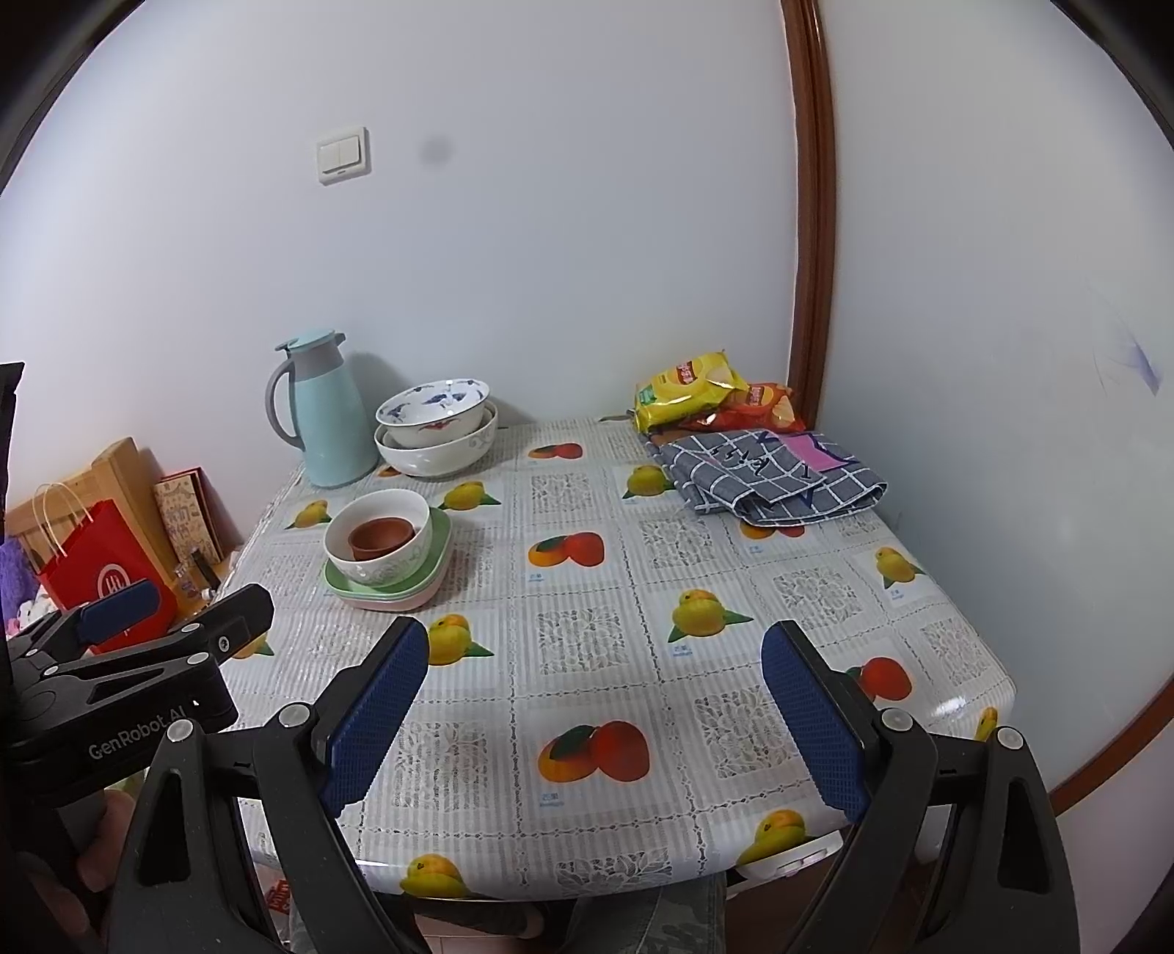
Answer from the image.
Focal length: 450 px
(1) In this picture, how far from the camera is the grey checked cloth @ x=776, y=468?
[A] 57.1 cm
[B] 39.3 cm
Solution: [A]
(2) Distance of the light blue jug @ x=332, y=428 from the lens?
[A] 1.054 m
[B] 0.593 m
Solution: [B]
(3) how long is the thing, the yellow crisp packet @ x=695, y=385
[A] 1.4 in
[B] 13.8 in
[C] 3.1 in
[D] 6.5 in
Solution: [D]
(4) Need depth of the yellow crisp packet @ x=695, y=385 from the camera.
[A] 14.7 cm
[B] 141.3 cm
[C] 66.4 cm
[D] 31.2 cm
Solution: [C]
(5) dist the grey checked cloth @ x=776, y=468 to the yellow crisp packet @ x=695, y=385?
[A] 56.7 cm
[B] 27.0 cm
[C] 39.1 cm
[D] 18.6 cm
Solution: [D]
